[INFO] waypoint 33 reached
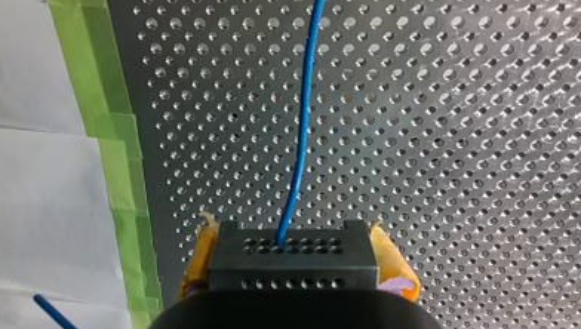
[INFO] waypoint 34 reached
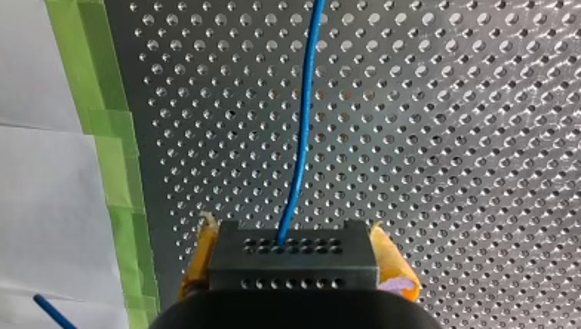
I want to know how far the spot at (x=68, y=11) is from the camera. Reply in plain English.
The depth of the spot at (x=68, y=11) is 36.8 cm.
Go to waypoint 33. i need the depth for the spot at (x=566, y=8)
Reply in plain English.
The camera is separated from the spot at (x=566, y=8) by 33.1 cm.
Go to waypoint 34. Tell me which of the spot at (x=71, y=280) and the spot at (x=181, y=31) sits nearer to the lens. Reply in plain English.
Between the spot at (x=71, y=280) and the spot at (x=181, y=31), the lens is nearest to the spot at (x=181, y=31).
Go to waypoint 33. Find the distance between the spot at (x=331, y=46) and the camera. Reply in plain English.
The estimated depth of the spot at (x=331, y=46) from the camera is 36.2 cm.
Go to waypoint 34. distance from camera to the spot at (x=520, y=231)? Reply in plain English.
Judging by eye, the spot at (x=520, y=231) is 42.8 cm from the camera.
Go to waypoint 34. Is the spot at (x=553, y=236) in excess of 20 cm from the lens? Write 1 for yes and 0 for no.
1
